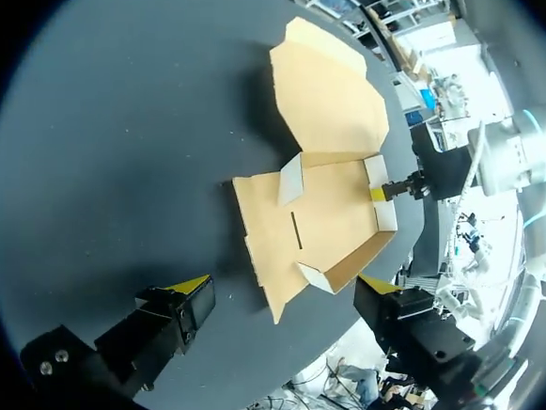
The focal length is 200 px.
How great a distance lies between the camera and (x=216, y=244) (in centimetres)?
16.9

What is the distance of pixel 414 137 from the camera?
219mm

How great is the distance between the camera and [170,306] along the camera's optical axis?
0.212 ft

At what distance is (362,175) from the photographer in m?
0.313

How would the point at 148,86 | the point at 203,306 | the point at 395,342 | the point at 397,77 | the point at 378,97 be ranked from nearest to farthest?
the point at 395,342 → the point at 203,306 → the point at 148,86 → the point at 378,97 → the point at 397,77

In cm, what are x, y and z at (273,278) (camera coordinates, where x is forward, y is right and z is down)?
(19.5, 0.0, 7.7)

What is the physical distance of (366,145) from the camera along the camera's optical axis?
25.9 centimetres

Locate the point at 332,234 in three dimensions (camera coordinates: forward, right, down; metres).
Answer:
(0.257, 0.080, 0.040)

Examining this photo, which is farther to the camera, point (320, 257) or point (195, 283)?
point (320, 257)

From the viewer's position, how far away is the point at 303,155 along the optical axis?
19.5 centimetres

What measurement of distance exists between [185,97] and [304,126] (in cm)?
12.2

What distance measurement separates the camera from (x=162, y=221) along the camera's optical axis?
0.144m

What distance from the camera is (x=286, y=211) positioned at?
0.703 ft

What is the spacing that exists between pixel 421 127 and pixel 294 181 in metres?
0.209

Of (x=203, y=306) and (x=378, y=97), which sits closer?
(x=203, y=306)

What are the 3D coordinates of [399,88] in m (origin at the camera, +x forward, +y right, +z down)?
(2.290, 2.009, -1.912)

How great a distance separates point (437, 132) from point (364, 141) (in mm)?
4155

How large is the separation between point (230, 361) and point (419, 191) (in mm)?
324

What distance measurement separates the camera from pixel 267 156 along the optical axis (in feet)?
0.679

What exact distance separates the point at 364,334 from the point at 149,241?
2328mm

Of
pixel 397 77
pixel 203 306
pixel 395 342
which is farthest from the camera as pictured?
pixel 397 77

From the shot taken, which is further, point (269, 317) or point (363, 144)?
point (363, 144)

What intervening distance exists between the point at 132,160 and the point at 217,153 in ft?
0.261
